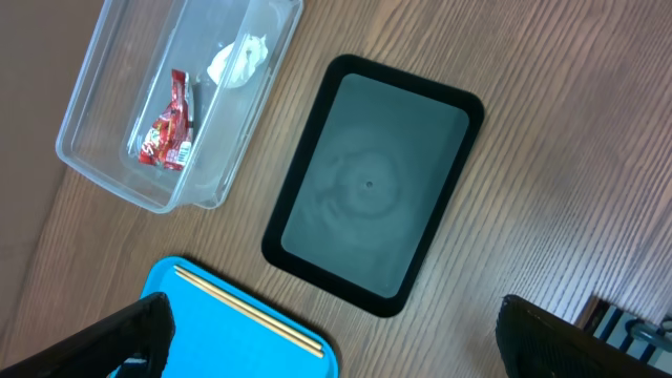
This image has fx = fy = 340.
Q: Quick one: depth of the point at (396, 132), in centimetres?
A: Looks like 42 cm.
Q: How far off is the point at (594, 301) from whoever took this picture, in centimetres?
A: About 37 cm from the camera.
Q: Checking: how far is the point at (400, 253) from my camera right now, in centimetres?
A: It's roughly 42 cm from the lens.
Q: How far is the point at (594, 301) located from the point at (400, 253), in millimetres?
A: Approximately 217 mm.
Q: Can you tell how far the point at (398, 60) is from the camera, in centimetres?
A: Approximately 42 cm.
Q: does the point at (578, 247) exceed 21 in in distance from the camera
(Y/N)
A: N.
